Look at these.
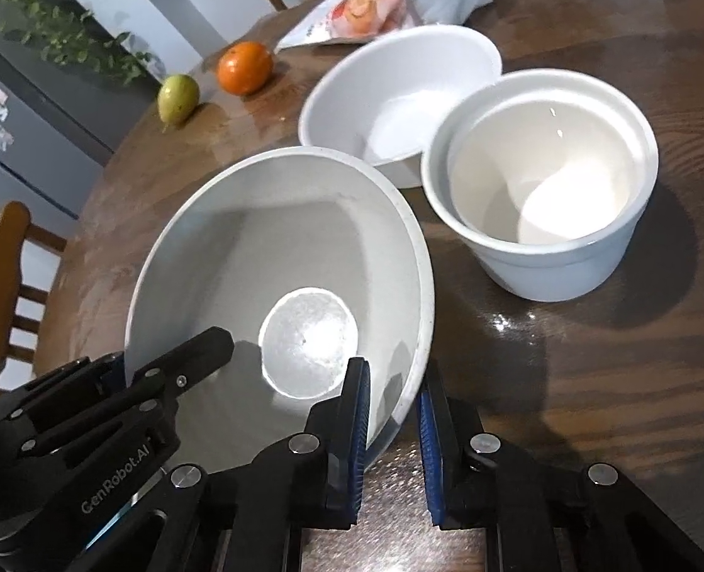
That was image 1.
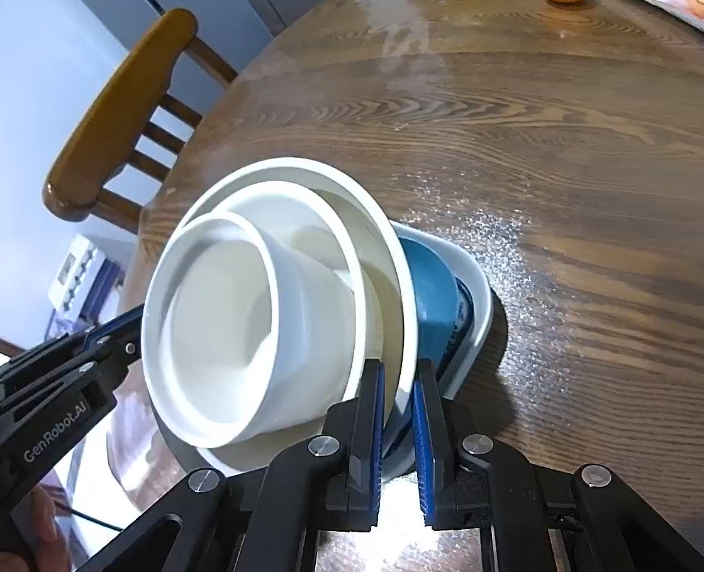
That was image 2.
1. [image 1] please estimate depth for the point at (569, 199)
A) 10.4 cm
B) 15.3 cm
B
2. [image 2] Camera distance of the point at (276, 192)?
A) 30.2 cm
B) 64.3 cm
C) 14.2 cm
C
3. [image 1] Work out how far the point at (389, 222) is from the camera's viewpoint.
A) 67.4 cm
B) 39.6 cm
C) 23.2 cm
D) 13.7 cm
D
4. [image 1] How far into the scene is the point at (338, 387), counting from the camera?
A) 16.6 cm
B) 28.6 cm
A
